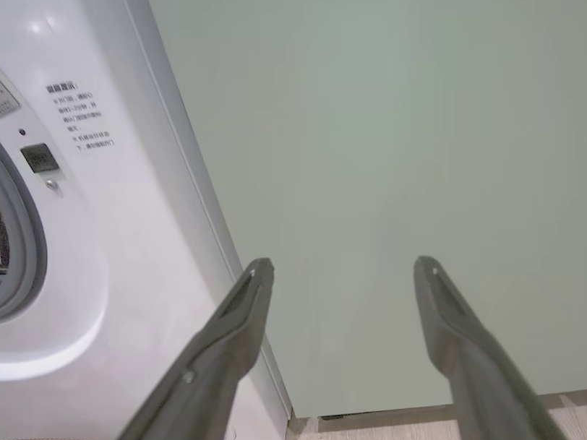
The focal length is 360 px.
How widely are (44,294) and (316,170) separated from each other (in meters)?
0.338

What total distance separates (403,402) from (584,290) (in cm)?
27.1

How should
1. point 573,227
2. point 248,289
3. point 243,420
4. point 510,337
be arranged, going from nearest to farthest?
point 248,289
point 573,227
point 510,337
point 243,420

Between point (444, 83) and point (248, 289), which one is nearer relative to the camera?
point (248, 289)

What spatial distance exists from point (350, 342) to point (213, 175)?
24.3 cm

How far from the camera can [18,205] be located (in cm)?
35.8

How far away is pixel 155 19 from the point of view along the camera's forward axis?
261mm

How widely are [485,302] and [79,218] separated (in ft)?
1.370

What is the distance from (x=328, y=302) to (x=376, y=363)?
0.119 meters

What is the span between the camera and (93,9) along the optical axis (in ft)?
0.836

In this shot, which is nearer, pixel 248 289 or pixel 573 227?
pixel 248 289

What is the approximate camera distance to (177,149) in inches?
12.26

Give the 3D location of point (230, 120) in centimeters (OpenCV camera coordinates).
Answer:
(-4.7, -7.7, 28.9)

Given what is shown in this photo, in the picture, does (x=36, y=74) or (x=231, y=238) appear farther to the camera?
(x=231, y=238)

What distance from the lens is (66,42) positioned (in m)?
0.261

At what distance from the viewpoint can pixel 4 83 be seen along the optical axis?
30.0cm

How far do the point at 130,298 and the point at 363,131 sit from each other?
28.3cm

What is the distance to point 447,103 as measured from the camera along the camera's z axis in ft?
0.866

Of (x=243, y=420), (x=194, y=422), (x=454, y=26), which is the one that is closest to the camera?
(x=194, y=422)

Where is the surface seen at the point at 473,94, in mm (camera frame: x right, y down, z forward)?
(137, -96, 259)

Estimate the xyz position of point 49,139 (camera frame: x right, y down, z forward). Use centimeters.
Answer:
(-19.9, -6.5, 32.0)

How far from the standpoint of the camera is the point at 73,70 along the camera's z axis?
270 millimetres

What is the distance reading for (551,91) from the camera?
0.821 feet
